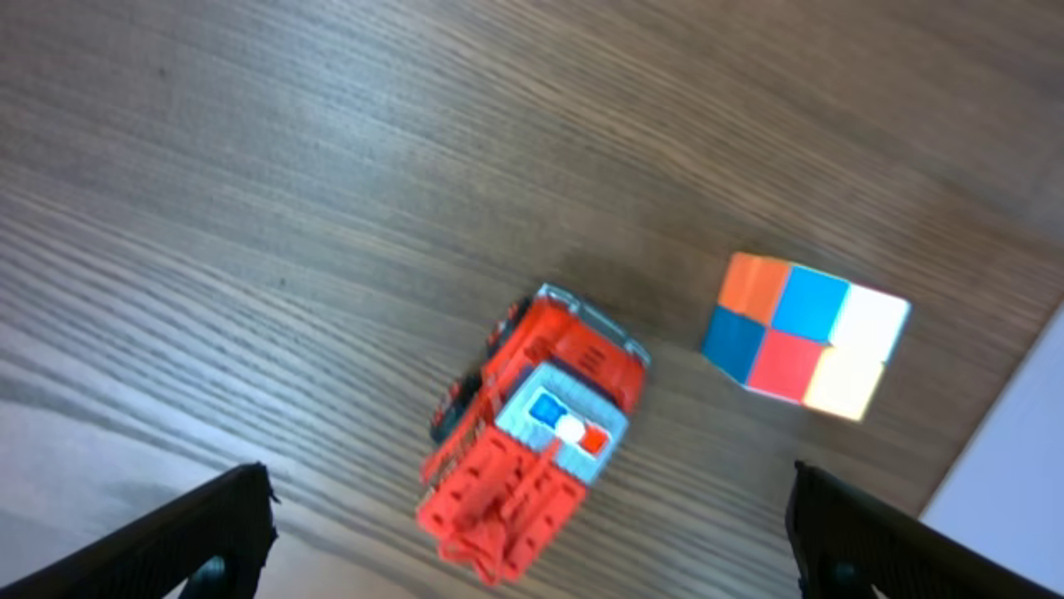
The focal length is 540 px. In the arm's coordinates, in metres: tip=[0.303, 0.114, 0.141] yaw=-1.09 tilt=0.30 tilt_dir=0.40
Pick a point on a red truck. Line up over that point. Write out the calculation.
Red truck: pixel (529, 421)
Spot straight below the gripper: (522, 345)
Offset right in the picture ≈ 0.002 m
Offset up in the picture ≈ -0.020 m
Picture right, in the arm's axes = (cos(yaw), sin(yaw)) = (cos(-1.09), sin(-1.09)) = (0.462, -0.887)
Picture up, in the arm's axes = (-sin(yaw), cos(yaw)) = (0.887, 0.462)
Move = offset right × picture right + offset up × picture up = 0.002 × (0.462, -0.887) + (-0.020) × (0.887, 0.462) = (-0.017, -0.011) m
Target = tip + move = (0.303, 0.114) + (-0.017, -0.011) = (0.286, 0.103) m
Length of the move = √((-0.017)² + (-0.011)²) = 0.02025 m
Lined up already (within 0.02 m)? 0.02025 ≥ 0.02, so no
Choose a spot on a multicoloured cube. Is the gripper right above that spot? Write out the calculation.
Multicoloured cube: pixel (803, 326)
Spot straight below the gripper: (522, 345)
Offset right in the picture ≈ 0.103 m
Offset up in the picture ≈ 0.008 m
Picture right, in the arm's axes = (cos(yaw), sin(yaw)) = (cos(-1.09), sin(-1.09)) = (0.462, -0.887)
Picture up, in the arm's axes = (-sin(yaw), cos(yaw)) = (0.887, 0.462)
Move = offset right × picture right + offset up × picture up = 0.103 × (0.462, -0.887) + 0.008 × (0.887, 0.462) = (0.055, -0.088) m
Target = tip + move = (0.303, 0.114) + (0.055, -0.088) = (0.358, 0.026) m
Length of the move = √(0.055² + (-0.088)²) = 0.104 m
Lined up (within 0.02 m)? 0.104 ≥ 0.02, so no
